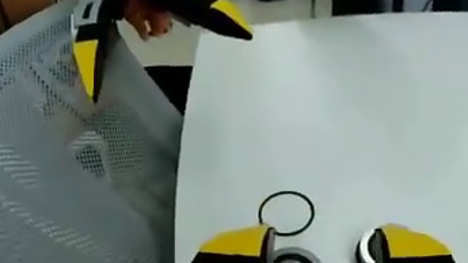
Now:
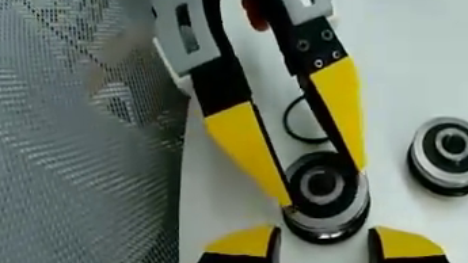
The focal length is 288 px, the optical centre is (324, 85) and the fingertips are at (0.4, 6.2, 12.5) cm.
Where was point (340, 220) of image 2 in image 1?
out of view
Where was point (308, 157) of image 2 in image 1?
[280, 252]
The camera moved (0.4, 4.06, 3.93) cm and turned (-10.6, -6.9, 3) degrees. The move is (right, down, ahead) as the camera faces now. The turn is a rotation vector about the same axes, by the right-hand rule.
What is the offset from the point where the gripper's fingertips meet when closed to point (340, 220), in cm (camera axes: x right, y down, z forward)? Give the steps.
Same point in image 1: out of view, so can't triangulate
Depth ≈ 11.3 cm
Right of the camera ≈ 0.7 cm
Down from the camera ≈ 5.7 cm
Offset = (right, down, depth) − fingertips = (0.7, 5.7, 11.3) − (0.4, 6.2, 12.5) = (0.3, -0.5, -1.2) cm
Between the fingers? yes
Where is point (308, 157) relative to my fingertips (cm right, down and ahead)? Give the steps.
Same point in image 1: (280, 252)
Lens distortion: too large to triangulate
Depth ≈ 13.8 cm
Right of the camera = (x − centre x) × depth ÷ focal length = (308 − 324) × 13.8 ÷ 288 = -0.8 cm
Down from the camera = (y − centre y) × depth ÷ focal length = (157 − 85) × 13.8 ÷ 288 = 3.5 cm
Offset = (right, down, depth) − fingertips = (-0.8, 3.5, 13.8) − (0.4, 6.2, 12.5) = (-1.2, -2.7, 1.3) cm
Between the fingers? no
